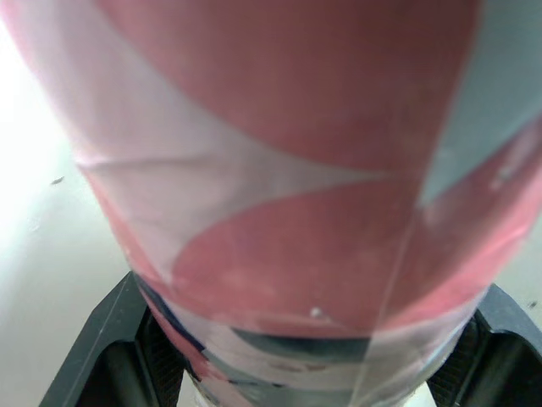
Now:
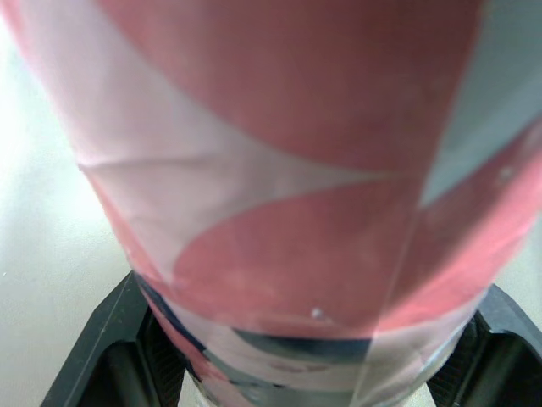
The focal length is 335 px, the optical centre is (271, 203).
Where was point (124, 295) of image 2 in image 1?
on the gripper
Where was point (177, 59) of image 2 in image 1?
moved
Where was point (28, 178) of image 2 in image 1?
hidden
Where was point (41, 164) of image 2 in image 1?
hidden
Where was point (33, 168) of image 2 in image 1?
hidden
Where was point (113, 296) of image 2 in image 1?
on the gripper
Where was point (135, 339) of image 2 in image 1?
on the gripper
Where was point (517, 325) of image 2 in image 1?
on the gripper
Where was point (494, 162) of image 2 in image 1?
on the gripper
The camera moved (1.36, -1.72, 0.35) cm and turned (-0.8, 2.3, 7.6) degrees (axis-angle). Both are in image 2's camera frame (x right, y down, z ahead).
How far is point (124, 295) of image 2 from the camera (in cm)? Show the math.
Match in image 1: it moves with the camera, so can't triangulate
Depth ≈ 7.1 cm
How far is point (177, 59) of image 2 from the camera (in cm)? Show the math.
Match in image 1: it moved, so can't triangulate
Depth ≈ 4.8 cm
